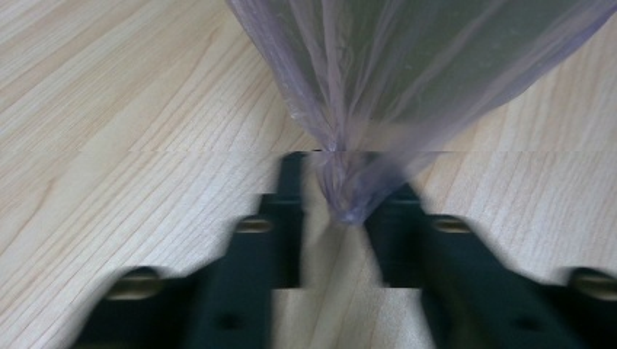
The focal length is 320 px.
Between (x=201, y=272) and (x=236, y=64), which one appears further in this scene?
(x=236, y=64)

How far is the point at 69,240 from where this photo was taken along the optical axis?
12.6cm

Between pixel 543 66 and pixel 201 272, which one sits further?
pixel 543 66

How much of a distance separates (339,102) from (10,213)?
0.145 m

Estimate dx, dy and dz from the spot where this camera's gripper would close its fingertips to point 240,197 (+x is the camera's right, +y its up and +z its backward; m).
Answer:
(-0.038, -0.002, -0.017)

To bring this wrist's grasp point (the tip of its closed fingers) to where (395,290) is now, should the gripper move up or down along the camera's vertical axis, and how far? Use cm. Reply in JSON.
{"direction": "down", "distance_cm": 3.4}

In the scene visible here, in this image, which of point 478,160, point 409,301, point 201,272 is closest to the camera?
point 201,272

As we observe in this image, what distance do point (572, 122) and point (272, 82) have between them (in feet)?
0.455

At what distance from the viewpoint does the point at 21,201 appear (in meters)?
0.135

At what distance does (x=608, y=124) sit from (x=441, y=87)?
0.078 meters

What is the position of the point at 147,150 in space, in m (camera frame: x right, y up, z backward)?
(-0.073, 0.011, -0.143)

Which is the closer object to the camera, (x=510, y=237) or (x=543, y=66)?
(x=510, y=237)

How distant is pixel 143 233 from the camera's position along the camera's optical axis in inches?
4.96

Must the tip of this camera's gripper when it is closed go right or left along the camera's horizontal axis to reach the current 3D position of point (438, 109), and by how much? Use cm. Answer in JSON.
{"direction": "right", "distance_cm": 4.5}

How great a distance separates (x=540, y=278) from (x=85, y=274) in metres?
0.167

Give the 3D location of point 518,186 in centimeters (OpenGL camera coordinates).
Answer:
(8.5, -0.5, -12.7)

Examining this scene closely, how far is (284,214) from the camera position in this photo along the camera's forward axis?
0.079 metres

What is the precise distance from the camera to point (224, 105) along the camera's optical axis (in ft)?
0.501

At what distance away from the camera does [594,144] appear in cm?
13.4

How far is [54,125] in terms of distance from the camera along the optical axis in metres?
0.153

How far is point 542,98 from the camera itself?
5.77 inches

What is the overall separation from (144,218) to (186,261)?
27mm

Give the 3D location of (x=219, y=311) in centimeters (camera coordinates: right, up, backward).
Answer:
(-1.4, -2.2, -5.1)

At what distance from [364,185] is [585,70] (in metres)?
0.143

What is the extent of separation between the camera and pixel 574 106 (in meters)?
0.144

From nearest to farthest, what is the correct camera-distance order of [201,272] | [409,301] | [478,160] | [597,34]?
[201,272], [409,301], [478,160], [597,34]

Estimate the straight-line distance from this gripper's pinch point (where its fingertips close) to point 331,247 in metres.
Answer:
0.021
